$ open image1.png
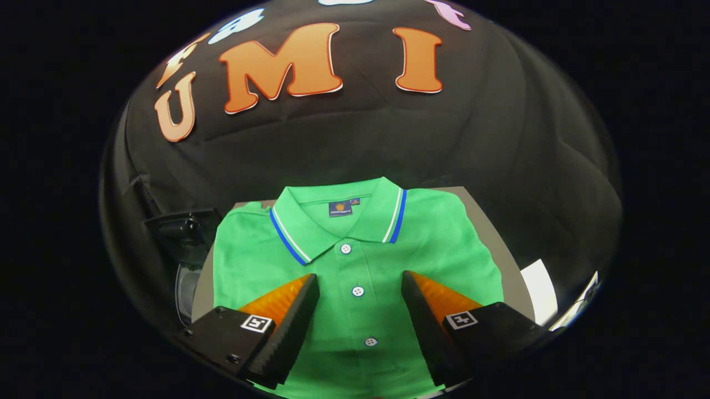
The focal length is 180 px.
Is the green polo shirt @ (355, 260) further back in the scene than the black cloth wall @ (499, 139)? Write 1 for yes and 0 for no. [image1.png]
0

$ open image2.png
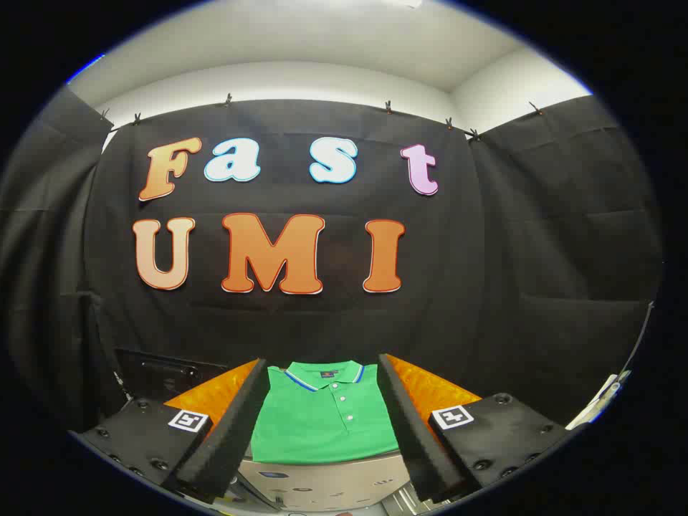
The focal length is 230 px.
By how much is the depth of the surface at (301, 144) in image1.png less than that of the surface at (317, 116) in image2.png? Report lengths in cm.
35.9 centimeters

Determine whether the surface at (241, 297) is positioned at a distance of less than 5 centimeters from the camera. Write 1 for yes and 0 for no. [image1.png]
0

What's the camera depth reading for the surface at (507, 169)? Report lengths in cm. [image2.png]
around 96.8 centimeters

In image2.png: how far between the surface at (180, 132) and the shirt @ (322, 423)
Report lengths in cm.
around 137.0 centimeters

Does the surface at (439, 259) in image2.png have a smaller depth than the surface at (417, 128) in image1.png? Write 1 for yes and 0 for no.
0

